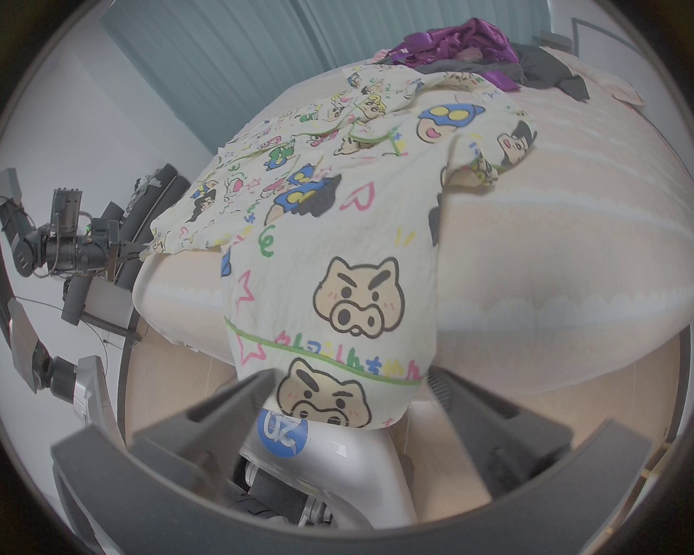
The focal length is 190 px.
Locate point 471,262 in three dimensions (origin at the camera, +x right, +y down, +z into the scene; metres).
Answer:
(0.063, -0.008, 0.084)

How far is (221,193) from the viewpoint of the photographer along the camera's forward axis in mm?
236

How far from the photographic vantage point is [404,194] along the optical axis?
9.4 cm

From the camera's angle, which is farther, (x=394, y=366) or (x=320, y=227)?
(x=320, y=227)

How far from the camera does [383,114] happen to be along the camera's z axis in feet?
0.588

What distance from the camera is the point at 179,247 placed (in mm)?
214

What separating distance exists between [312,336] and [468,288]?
0.082m

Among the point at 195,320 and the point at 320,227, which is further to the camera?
the point at 195,320

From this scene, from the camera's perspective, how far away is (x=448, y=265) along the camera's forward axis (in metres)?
0.087

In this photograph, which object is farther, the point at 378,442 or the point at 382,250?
the point at 378,442

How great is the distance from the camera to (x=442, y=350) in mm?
81

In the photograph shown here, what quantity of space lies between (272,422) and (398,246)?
1.064 ft

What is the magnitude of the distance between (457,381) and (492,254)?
0.213 feet

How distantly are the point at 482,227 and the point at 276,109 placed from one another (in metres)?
0.778

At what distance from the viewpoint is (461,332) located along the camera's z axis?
77mm

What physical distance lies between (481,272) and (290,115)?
0.460 metres

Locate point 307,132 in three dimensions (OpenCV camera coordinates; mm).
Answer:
(-55, -203, 220)

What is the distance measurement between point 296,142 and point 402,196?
20.7 centimetres

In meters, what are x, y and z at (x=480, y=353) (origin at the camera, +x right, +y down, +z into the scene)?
(0.064, 0.036, 0.074)

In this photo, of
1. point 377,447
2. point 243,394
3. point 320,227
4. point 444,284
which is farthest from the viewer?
point 377,447

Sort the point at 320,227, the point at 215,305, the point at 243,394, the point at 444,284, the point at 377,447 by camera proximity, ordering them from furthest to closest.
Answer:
the point at 377,447 > the point at 215,305 > the point at 320,227 > the point at 444,284 > the point at 243,394

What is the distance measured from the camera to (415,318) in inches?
3.27

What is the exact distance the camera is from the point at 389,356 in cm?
8.2
